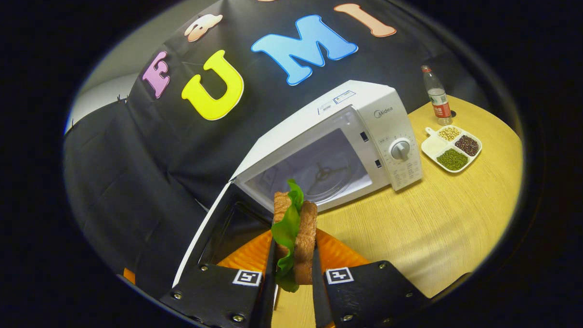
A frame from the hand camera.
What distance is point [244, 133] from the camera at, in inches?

~24.9 inches

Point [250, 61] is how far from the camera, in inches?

~18.5 inches

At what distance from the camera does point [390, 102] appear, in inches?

~7.5 inches

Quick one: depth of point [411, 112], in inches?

~18.9 inches

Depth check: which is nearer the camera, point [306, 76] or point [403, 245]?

Point [403, 245]

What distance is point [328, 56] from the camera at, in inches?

~17.2 inches

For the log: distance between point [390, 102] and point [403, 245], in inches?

~11.2 inches

